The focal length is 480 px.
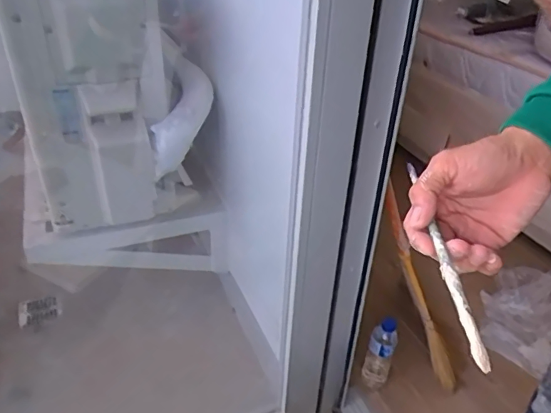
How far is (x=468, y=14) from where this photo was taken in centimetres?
199.4

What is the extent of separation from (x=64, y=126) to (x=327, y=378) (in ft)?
2.584

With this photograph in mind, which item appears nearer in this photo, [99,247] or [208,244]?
[99,247]

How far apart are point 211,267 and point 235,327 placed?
0.644ft

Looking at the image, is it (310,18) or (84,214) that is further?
(84,214)

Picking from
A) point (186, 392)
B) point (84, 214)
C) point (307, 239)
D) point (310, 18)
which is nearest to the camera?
point (310, 18)

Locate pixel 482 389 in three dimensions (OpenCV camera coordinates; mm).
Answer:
(555, 491, 1278)

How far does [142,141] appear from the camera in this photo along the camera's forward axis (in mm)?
1089

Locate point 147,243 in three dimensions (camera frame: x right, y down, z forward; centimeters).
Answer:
(-32.8, 9.5, 122.1)

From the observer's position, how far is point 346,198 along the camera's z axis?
0.767 m

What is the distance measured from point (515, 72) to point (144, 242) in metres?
1.380

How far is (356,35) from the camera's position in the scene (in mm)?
616

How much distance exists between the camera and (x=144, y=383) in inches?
49.14

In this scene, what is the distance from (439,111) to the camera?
73.63 inches

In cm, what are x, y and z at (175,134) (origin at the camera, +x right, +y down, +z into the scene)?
(-23.0, -16.7, 109.9)

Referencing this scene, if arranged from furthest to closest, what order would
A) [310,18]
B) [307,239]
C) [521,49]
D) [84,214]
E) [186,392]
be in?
[521,49]
[186,392]
[84,214]
[307,239]
[310,18]

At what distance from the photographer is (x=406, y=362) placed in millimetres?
1213

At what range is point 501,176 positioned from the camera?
367 mm

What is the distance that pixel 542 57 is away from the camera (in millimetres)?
1585

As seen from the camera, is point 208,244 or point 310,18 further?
point 208,244

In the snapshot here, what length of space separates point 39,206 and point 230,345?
0.638 meters

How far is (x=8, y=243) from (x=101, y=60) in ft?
1.761

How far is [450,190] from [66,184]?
95.3 centimetres
